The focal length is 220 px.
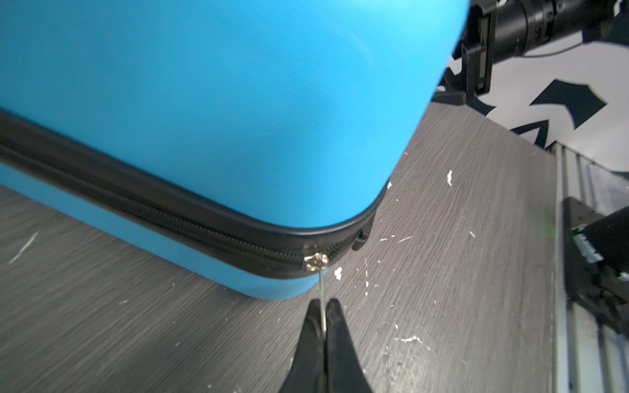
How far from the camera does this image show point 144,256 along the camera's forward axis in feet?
0.579

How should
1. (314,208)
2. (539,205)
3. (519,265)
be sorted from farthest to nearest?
(539,205), (519,265), (314,208)

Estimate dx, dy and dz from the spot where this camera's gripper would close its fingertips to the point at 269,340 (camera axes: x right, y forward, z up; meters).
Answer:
(-0.038, 0.069, -0.054)

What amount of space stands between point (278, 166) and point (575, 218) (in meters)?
0.471

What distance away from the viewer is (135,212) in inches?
3.75

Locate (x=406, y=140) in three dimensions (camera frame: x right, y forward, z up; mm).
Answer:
(31, 82, 17)

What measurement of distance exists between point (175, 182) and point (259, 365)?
0.449 feet

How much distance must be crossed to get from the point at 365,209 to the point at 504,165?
425mm

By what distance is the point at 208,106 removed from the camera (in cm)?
6.4

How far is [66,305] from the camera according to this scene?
149 millimetres

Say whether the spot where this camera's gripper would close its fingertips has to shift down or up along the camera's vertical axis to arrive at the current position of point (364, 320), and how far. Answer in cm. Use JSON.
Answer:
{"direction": "down", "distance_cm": 5.4}

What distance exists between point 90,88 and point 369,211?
0.111 m

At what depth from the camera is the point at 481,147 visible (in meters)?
0.417

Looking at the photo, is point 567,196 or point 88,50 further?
point 567,196

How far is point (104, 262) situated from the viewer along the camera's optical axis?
16.8 cm

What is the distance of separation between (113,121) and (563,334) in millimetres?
383

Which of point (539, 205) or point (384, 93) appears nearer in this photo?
point (384, 93)

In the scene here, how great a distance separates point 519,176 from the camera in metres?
0.385

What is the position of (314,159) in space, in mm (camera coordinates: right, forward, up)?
(-2, 69, 9)

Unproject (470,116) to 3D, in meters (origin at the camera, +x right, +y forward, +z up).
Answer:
(0.329, 0.487, 0.149)

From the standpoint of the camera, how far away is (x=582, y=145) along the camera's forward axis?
0.479 m

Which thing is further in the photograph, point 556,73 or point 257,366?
point 556,73

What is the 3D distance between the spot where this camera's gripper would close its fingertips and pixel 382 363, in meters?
0.119

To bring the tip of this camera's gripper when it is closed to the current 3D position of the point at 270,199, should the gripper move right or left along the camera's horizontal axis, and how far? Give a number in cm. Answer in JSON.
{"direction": "left", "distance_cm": 1.8}

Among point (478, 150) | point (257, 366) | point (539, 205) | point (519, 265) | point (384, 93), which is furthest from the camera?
point (478, 150)

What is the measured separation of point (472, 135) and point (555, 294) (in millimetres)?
285

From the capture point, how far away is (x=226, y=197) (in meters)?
0.084
